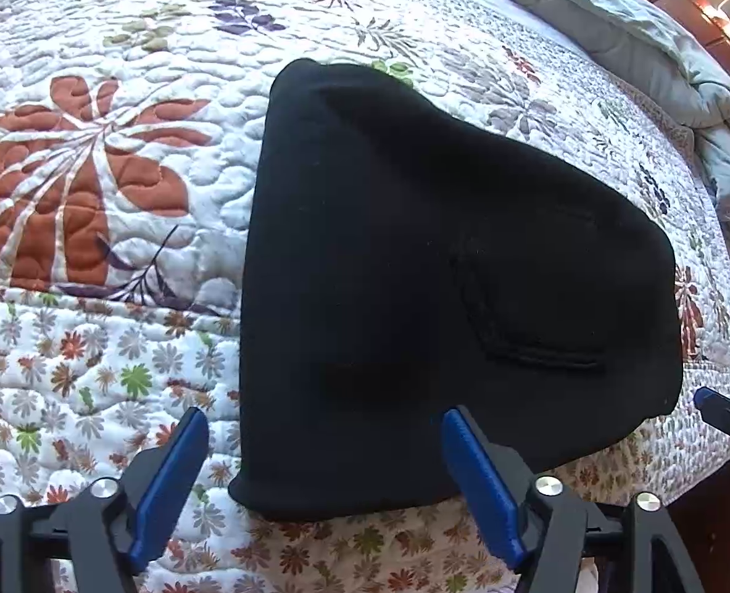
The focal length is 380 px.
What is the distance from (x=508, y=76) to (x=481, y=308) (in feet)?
1.173

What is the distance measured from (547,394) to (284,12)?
364 millimetres

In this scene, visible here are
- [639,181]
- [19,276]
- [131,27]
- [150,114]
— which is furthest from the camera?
[639,181]

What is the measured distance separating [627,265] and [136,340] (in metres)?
0.283

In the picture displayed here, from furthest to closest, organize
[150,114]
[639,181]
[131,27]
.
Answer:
[639,181] > [131,27] > [150,114]

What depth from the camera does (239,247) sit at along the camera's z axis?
0.170m

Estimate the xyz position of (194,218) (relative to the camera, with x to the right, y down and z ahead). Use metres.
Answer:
(-0.080, -0.038, 0.164)

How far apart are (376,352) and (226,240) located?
0.088m

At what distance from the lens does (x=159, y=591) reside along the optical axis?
0.324 feet

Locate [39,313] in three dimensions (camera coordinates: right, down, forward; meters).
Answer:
(-0.144, 0.006, 0.122)

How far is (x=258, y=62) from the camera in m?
0.225

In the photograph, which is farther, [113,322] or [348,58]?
[348,58]

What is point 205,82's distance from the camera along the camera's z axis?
19.9 centimetres

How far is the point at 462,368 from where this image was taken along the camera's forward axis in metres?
0.156

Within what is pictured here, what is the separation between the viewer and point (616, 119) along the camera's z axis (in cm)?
50.9

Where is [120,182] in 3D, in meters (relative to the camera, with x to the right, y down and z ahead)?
(-0.119, -0.058, 0.153)

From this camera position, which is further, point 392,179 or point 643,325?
point 643,325

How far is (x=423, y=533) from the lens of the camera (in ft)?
0.503

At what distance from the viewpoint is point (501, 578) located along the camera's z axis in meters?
0.161

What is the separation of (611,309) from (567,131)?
0.280 m

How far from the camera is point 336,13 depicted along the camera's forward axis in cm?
30.3

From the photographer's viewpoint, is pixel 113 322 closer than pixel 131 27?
Yes

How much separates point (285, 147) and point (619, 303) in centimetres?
21.2
